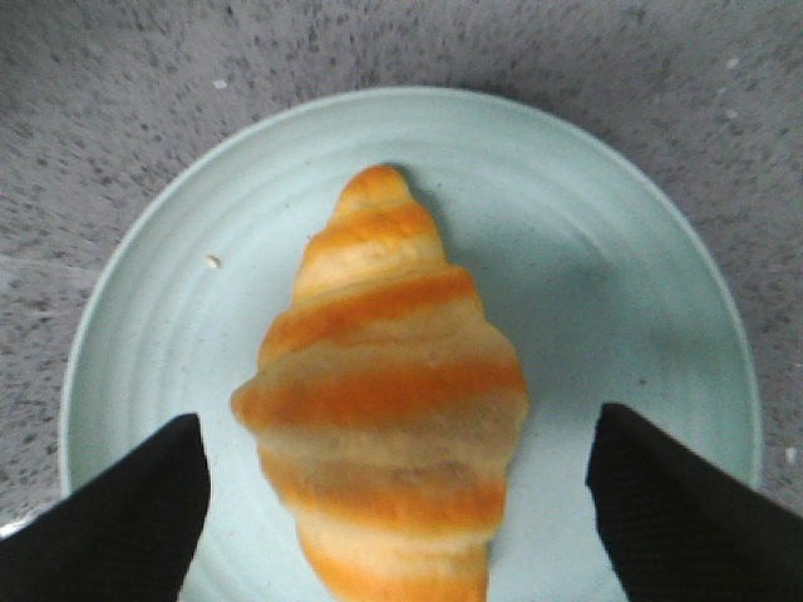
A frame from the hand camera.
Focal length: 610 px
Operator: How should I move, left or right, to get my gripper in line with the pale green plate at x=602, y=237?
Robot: right
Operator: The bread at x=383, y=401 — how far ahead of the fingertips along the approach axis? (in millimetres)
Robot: 40 mm
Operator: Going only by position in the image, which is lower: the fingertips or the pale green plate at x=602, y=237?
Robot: the fingertips
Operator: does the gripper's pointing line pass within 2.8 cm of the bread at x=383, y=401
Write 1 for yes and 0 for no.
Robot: 1
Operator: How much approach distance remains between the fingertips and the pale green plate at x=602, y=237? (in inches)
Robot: 3.9 in
